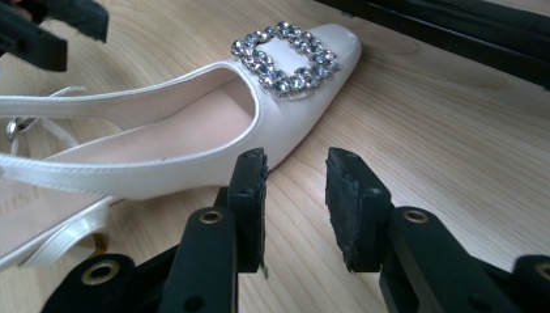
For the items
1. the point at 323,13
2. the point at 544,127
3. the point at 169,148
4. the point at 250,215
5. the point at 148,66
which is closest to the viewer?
the point at 250,215

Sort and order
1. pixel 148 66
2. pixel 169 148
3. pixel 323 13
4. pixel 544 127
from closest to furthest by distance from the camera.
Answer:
pixel 544 127, pixel 169 148, pixel 323 13, pixel 148 66

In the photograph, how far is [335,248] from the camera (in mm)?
137

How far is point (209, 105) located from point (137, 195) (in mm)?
78

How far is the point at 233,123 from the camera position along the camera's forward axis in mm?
185

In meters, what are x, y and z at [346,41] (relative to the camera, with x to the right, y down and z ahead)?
(0.039, -0.062, 0.154)

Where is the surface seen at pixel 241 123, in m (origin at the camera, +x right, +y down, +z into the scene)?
(-0.022, -0.021, 0.184)

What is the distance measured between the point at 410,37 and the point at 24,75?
1.314 feet

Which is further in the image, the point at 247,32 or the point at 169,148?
the point at 247,32

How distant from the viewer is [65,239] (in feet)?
0.455

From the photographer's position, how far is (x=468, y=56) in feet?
0.516

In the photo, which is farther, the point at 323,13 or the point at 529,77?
the point at 323,13

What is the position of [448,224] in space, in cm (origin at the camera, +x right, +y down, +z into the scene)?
(7.7, 3.0, 12.6)

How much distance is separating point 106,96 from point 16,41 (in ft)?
0.196

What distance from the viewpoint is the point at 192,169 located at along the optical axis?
0.131 meters

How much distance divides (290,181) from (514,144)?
0.108m

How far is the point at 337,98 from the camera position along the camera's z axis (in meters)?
0.174

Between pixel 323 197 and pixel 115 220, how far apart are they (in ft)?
0.451

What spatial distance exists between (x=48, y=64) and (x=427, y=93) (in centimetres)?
21.5

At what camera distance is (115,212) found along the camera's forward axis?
0.189 m

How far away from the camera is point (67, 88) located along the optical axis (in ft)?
0.920

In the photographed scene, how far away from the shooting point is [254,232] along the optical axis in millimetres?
73

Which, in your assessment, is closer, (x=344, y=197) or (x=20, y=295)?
(x=344, y=197)
